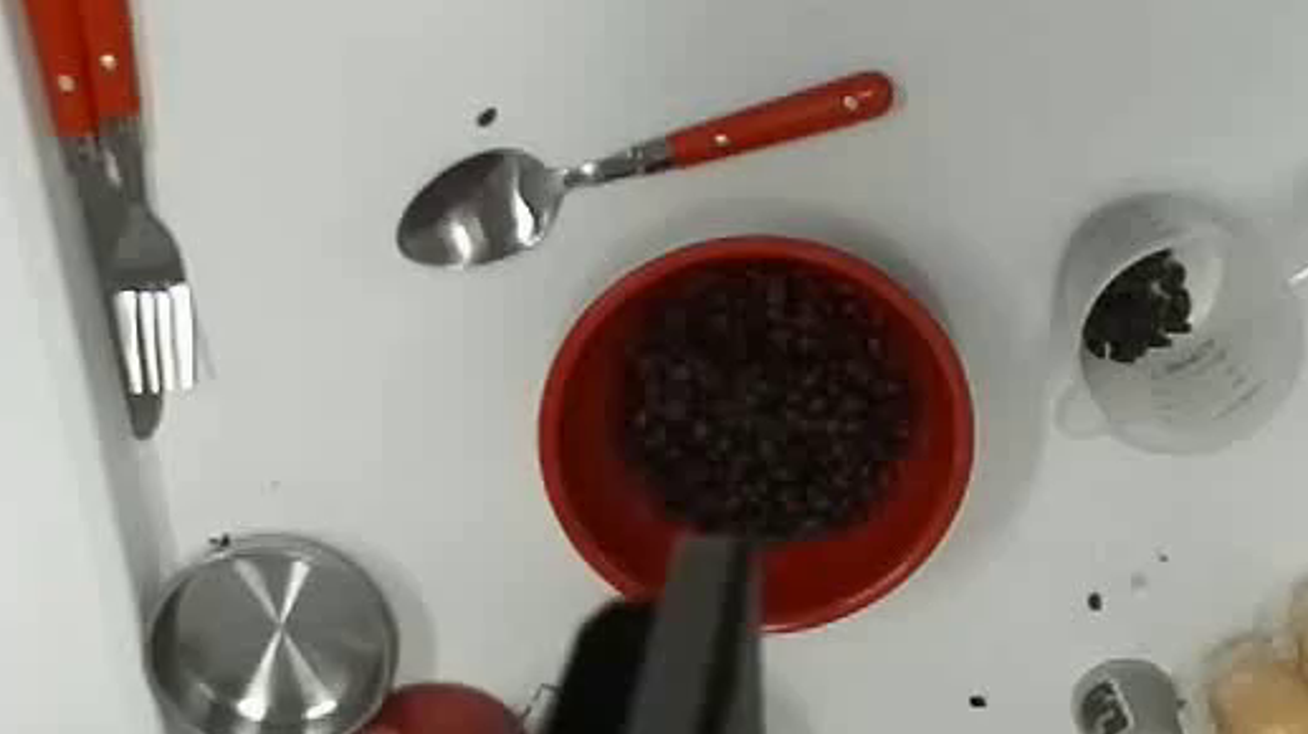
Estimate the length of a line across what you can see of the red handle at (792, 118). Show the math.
Physical size ≈ 8.8 cm
Opposite edges: (673, 157), (892, 86)
Apparent size = √((892 - 673)² + (157 - 86)²) = 230 px
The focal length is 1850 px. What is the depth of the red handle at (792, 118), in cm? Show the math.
Depth = focal length × physical size / apparent size = 1850 × 8.8 / 230 = 70.8 cm
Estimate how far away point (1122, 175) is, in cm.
72.9
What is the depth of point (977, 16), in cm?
70.0
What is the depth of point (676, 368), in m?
0.73
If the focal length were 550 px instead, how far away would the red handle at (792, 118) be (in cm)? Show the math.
Depth = focal length × physical size / apparent size = 550 × 8.8 / 230 = 21.0 cm
